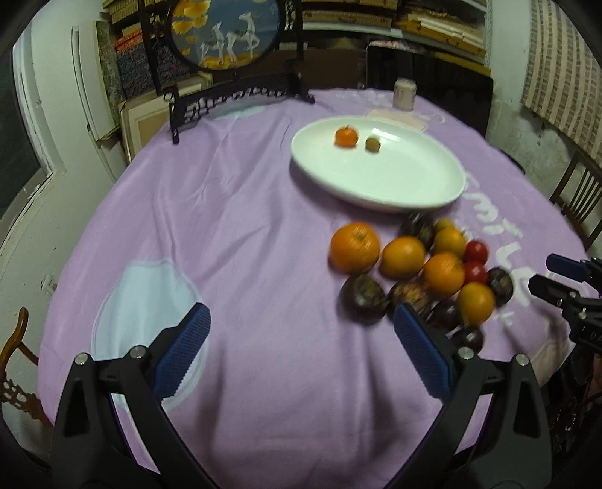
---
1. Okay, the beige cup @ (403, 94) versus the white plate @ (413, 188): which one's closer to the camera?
the white plate
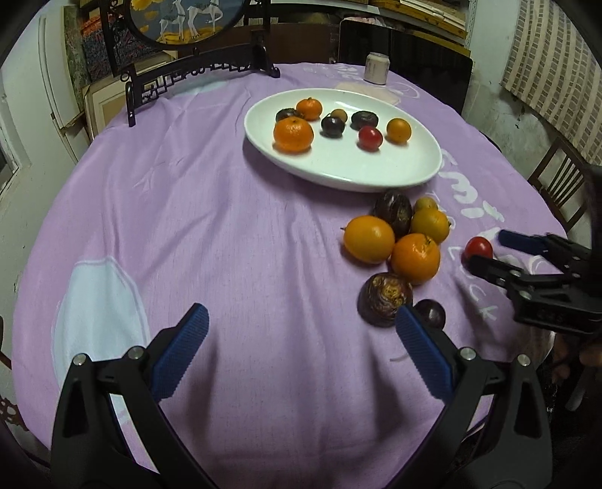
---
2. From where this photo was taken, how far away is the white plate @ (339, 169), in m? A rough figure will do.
0.24 m
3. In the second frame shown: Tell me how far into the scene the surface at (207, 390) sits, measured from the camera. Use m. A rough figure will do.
0.12 m
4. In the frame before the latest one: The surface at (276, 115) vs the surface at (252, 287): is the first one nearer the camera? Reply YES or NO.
NO
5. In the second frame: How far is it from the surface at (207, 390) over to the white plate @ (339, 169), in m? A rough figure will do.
0.24 m
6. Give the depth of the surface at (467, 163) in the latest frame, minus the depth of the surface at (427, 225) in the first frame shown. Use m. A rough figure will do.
0.08 m
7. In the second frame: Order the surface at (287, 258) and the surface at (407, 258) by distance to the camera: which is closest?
the surface at (407, 258)
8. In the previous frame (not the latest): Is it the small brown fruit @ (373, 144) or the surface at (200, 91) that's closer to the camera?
the small brown fruit @ (373, 144)
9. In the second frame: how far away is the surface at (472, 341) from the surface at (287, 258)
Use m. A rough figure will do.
0.17 m
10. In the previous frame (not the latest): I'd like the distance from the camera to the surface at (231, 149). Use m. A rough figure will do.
0.37 m
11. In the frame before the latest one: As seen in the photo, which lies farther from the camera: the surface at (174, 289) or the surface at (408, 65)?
the surface at (408, 65)
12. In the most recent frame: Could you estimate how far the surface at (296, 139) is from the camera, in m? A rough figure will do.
0.24 m
